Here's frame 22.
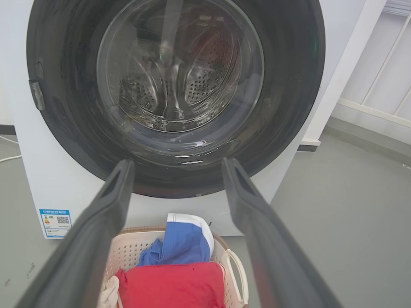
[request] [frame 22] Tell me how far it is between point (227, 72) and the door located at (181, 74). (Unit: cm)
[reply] 9.2 cm.
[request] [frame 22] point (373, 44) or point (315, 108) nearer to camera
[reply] Point (315, 108).
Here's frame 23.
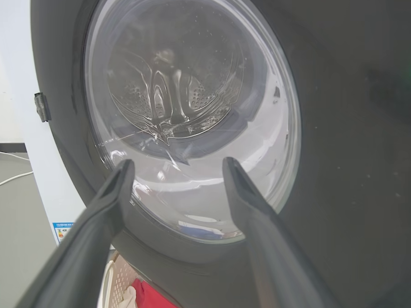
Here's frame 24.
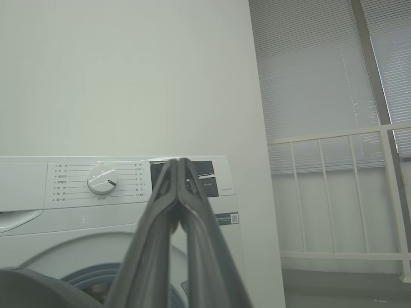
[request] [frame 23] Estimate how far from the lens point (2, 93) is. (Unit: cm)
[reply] 83.7 cm.
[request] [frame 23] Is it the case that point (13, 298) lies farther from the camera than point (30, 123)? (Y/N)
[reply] Y.
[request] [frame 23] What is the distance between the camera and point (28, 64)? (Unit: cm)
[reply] 32.9 cm.
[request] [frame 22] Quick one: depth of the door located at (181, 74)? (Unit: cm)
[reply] 44.2 cm.
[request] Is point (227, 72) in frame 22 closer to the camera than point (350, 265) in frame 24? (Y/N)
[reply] Y.
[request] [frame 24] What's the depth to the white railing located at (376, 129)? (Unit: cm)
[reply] 157.8 cm.
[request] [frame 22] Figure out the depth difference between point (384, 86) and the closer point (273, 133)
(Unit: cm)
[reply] 112.6 cm.
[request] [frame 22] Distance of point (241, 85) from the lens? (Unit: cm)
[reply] 45.9 cm.
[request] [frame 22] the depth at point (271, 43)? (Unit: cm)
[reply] 37.8 cm.
